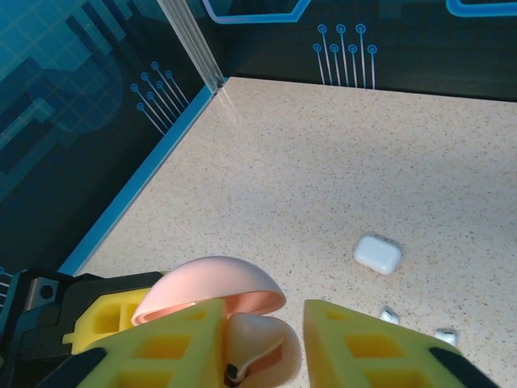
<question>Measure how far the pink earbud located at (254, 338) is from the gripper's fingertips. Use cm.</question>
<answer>It's 0.7 centimetres.</answer>
